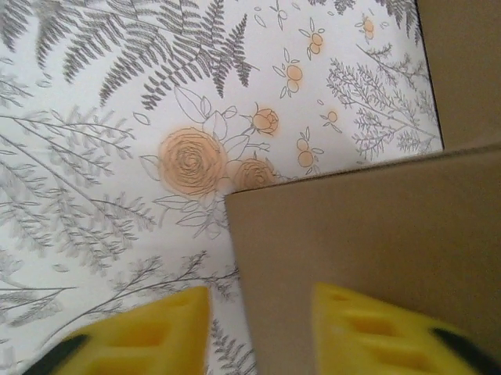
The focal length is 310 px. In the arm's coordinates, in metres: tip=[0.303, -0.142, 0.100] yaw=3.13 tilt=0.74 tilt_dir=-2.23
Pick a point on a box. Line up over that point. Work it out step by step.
Box: pixel (421, 254)
Where the gripper would land: (183, 266)
Error right in the picture ≈ 0.025 m
Error up in the picture ≈ 0.015 m
Picture right, in the arm's axes = (cos(yaw), sin(yaw)) = (cos(3.13), sin(3.13)) = (-1.000, 0.012)
Picture up, in the arm's axes = (-sin(yaw), cos(yaw)) = (-0.012, -1.000)
Move = error right * picture right + error up * picture up = 0.025 * (-1.000, 0.012) + 0.015 * (-0.012, -1.000) = (-0.025, -0.015) m
Target = tip + move = (0.303, -0.142) + (-0.025, -0.015) = (0.278, -0.157) m
Distance to move = sqrt((-0.025)^2 + (-0.015)^2) = 0.029 m
Lined up before the move (within 0.02 m)? 0.029 >= 0.02, so no
